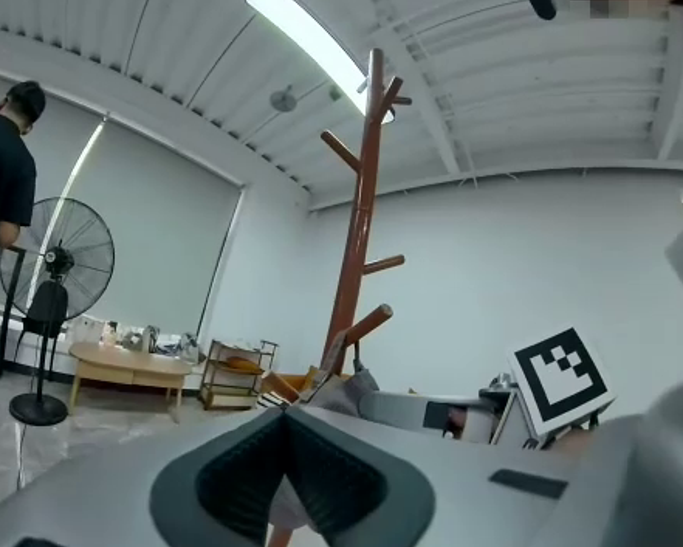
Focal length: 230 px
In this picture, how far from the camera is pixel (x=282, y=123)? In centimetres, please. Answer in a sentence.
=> It's 210 cm away.
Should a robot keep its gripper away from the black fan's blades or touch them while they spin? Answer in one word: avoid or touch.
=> Avoid
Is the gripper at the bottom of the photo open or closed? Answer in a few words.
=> The tips look closed.
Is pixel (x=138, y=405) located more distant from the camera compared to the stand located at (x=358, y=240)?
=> yes
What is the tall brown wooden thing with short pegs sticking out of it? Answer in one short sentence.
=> It is a wooden coat rack.
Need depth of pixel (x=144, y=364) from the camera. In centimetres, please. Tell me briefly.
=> 127 cm or so.
